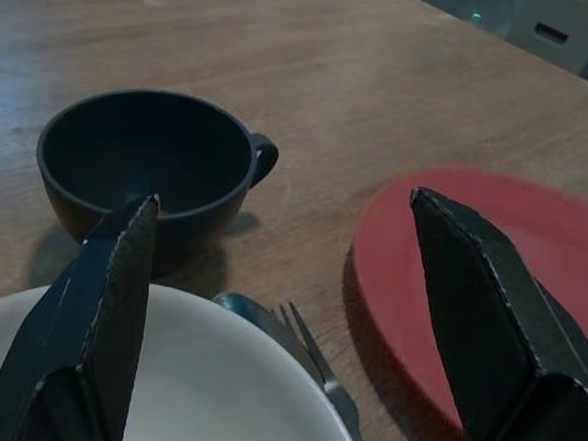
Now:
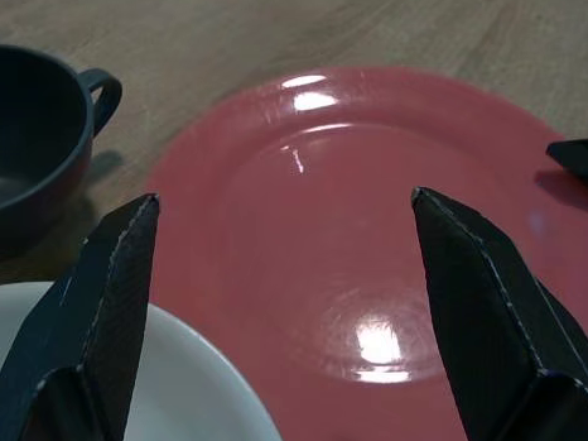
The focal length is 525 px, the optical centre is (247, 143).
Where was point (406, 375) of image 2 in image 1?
out of view
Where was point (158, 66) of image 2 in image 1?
[306, 152]
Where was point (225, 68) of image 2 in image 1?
[367, 168]
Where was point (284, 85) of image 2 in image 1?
hidden
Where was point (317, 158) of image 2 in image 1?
hidden
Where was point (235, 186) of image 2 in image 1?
[361, 270]
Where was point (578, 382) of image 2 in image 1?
on the gripper
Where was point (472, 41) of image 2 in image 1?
out of view
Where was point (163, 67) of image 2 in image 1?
[310, 154]
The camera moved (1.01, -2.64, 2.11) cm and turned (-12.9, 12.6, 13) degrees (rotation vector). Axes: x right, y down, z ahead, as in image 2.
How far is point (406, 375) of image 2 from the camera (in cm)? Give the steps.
In image 1: out of view, so can't triangulate
Estimated depth ≈ 20.8 cm
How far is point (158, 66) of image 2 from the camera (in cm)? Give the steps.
In image 1: (306, 152)
Lens distortion: small
With the camera's turn undone = (306, 152) rotated by (12.9, -12.6, -13) degrees = (177, 32)
Parallax in y = 32 − 66 = -34 px
Pixels from centre = 32 − 143 = -111 px
Depth = (focal length × move down − pixels from centre × move ahead) ÷ parallax = (525 × (-2.64) − (-111) × 2.11) ÷ (-34) = (-1386 − (-234.21)) ÷ (-34) = -1151.79 ÷ (-34) = 33.9 cm
